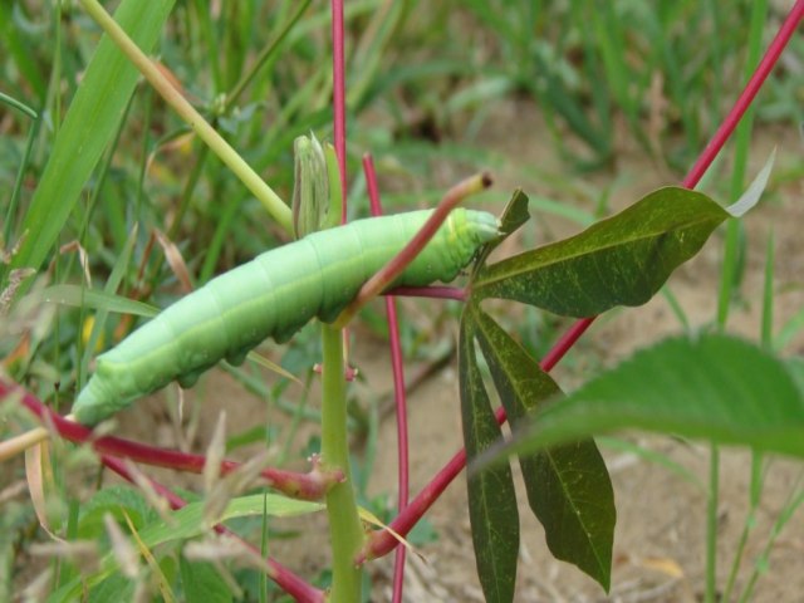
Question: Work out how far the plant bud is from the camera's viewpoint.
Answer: Roughly 33 cm.

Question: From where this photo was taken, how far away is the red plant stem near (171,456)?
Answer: About 31 cm.

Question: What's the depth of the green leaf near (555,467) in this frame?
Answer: Close to 36 cm.

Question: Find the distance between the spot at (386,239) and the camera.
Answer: I'd estimate 33 cm.

